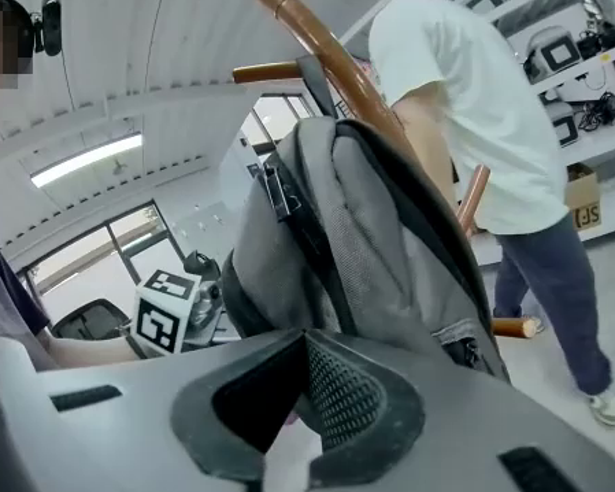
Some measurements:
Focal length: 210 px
What is the depth value of the surface at 163,191 in feet? Answer in JSON.
Answer: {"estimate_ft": 10.9}
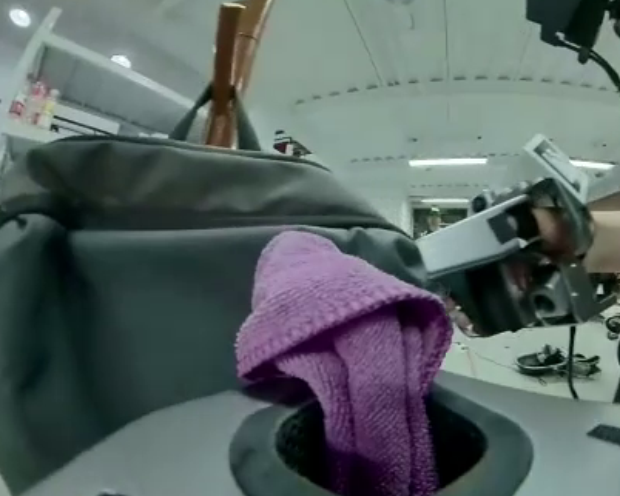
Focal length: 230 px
What is the depth value of the surface at 421,63 in feet? Answer in JSON.
Answer: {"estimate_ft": 5.7}
